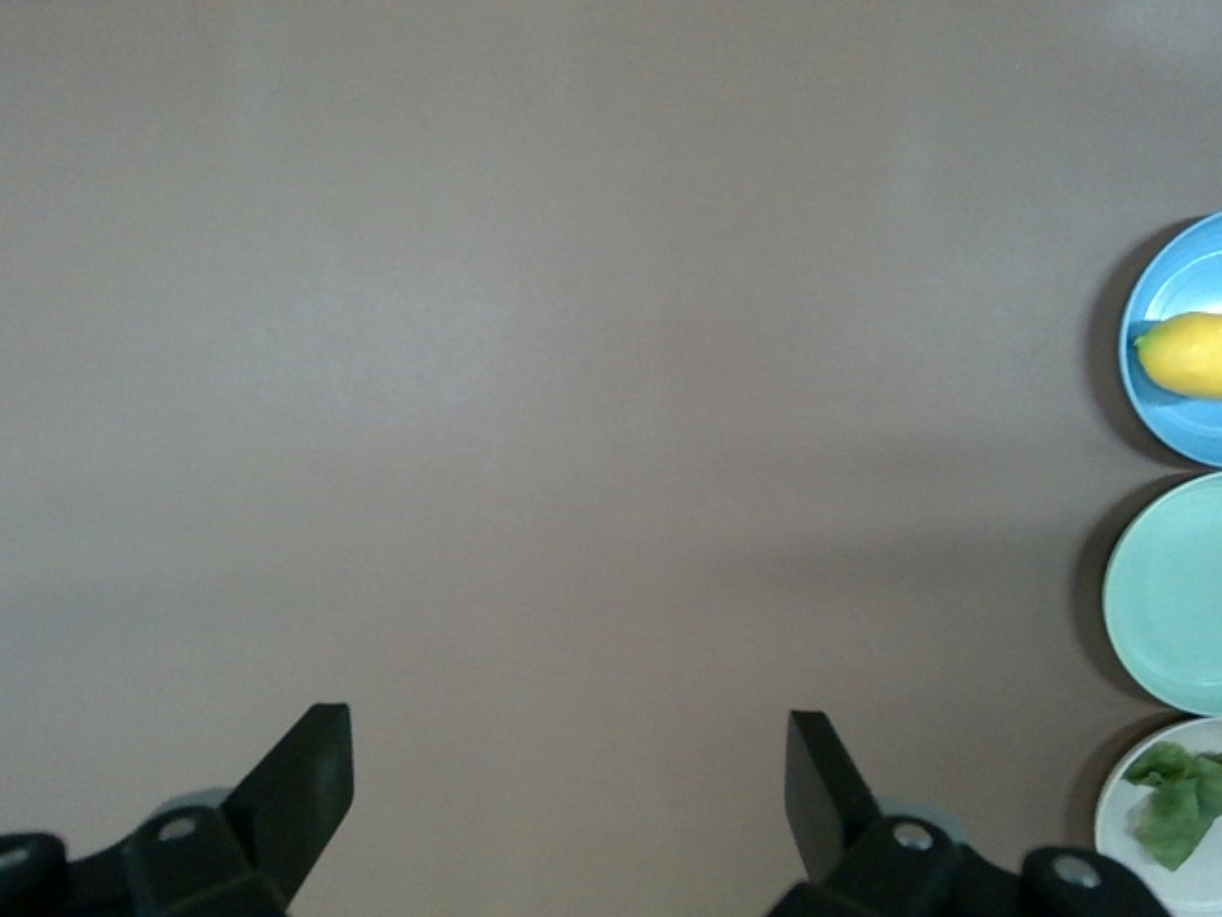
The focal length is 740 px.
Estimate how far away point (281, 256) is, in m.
0.59
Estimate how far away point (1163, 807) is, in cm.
59.7
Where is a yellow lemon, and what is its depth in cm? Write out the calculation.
Location: (1180, 348)
Edge pixels: (1178, 316), (1178, 392)
Span in the image = 392 - 316 = 76 px
Real span: about 5.6 cm
Depth = focal length * real span / span in the image = 740 * 5.6 / 76 = 54.5 cm
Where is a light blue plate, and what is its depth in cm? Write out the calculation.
Location: (1165, 568)
Edge pixels: (1162, 497), (1162, 700)
Span in the image = 700 - 497 = 203 px
Real span: about 16.4 cm
Depth = focal length * real span / span in the image = 740 * 16.4 / 203 = 59.8 cm
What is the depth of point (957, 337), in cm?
58.1
